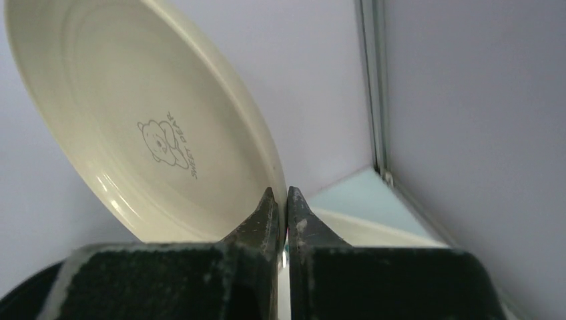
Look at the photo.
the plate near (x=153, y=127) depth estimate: 0.177 m
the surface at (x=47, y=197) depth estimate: 0.453 m
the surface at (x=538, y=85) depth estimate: 0.271 m
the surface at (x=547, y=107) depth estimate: 0.272 m
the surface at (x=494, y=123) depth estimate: 0.337 m
